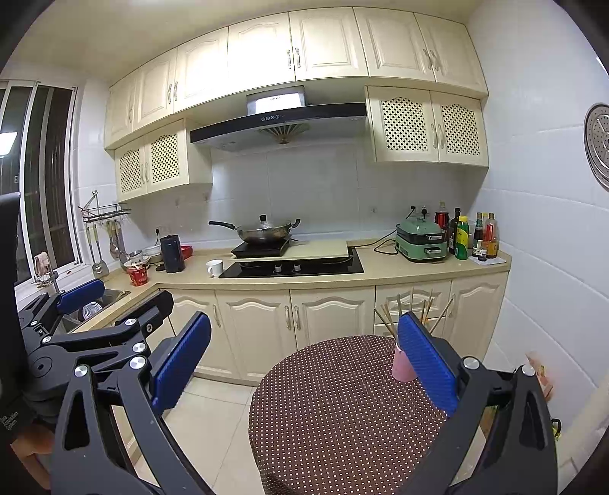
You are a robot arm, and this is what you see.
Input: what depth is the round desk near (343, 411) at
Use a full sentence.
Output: From the viewpoint of this photo, the round desk near (343, 411) is 45.9 centimeters away.
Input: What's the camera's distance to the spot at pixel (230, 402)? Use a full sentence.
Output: From where the picture was taken, the spot at pixel (230, 402) is about 119.4 centimeters away.
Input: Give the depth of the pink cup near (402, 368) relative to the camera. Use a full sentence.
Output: The depth at the pink cup near (402, 368) is 50.9 centimeters.
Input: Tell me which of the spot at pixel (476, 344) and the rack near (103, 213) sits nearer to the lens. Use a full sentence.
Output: When the spot at pixel (476, 344) and the rack near (103, 213) are compared by distance to the camera, the closer is the spot at pixel (476, 344).
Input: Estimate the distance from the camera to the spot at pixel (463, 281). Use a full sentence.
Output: From the lens, the spot at pixel (463, 281) is about 97.2 centimeters away.
